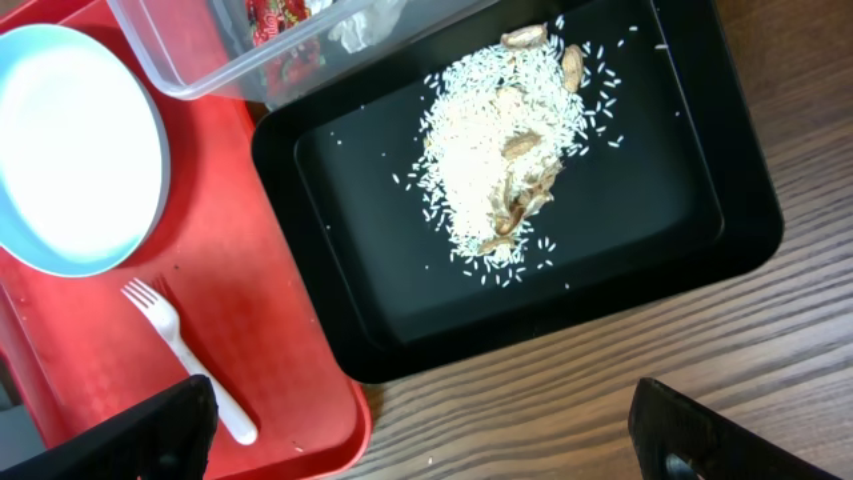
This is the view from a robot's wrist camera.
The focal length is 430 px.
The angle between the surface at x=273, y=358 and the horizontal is 0°.
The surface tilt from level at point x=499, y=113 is 5°.
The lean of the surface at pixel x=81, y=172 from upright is 89°.
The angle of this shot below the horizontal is 77°.
